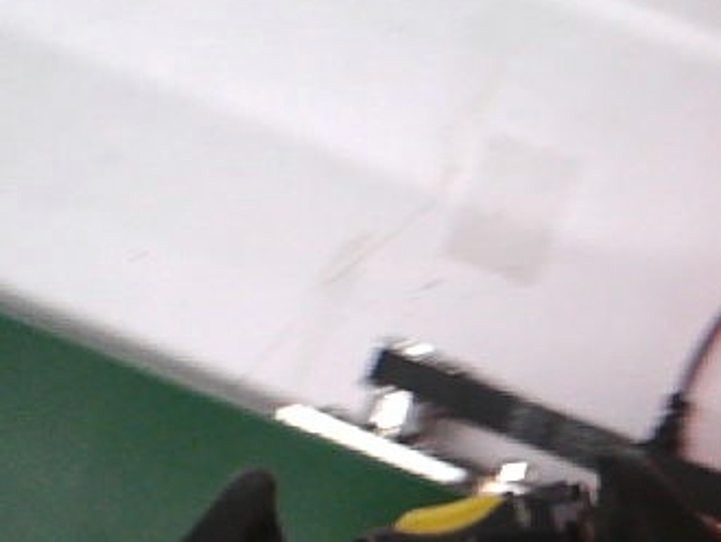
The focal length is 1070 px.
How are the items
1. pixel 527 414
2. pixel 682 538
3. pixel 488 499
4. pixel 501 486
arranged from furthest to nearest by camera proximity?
pixel 527 414 > pixel 501 486 > pixel 488 499 > pixel 682 538

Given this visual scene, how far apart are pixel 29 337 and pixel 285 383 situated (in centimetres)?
8.3

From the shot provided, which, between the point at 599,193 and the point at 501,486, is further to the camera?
the point at 599,193

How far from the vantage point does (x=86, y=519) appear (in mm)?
244

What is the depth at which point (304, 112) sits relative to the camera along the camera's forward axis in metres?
0.327

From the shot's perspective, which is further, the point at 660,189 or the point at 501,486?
the point at 660,189

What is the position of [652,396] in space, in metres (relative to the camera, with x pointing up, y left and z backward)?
(-0.036, -0.083, -0.301)

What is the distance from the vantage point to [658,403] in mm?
300

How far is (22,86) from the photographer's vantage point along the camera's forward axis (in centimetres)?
33.6

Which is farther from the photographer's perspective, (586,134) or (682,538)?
(586,134)

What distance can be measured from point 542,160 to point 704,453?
9.6 cm

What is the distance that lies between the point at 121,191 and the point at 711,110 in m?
0.178

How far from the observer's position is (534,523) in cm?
10.7

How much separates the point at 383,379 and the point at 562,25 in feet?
0.422

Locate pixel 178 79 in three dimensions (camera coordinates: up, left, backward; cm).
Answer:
(5.8, 5.5, -33.2)

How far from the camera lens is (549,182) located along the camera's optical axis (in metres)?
0.316

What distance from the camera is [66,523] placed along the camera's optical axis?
0.244 meters

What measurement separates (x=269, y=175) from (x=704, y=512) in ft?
0.525

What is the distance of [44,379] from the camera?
24.9 centimetres

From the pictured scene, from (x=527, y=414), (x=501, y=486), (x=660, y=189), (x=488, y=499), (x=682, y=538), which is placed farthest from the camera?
(x=660, y=189)

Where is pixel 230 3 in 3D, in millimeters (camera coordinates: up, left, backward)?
(82, 40, -334)

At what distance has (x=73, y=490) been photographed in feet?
0.804

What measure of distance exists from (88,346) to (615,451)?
12.1cm
